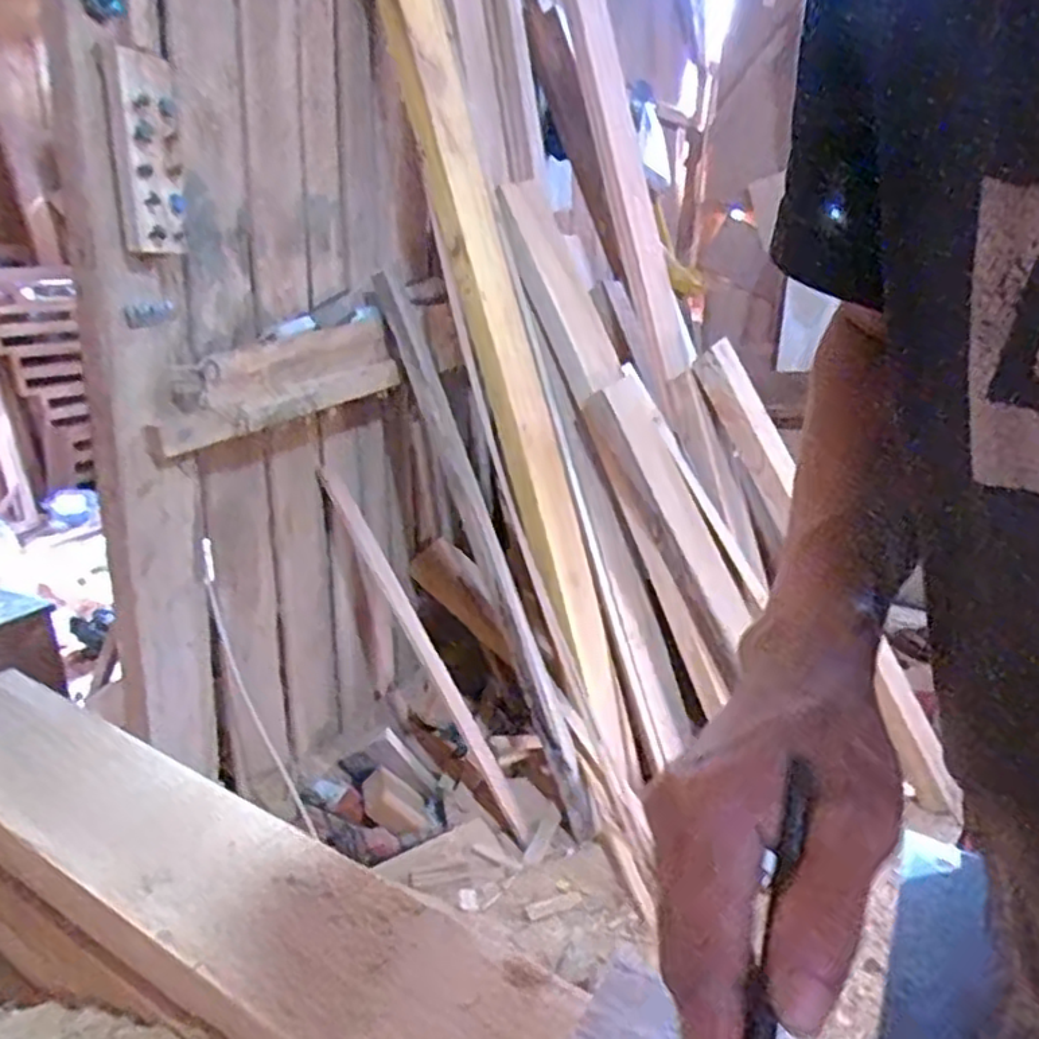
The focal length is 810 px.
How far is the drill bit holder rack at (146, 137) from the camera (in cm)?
112.7
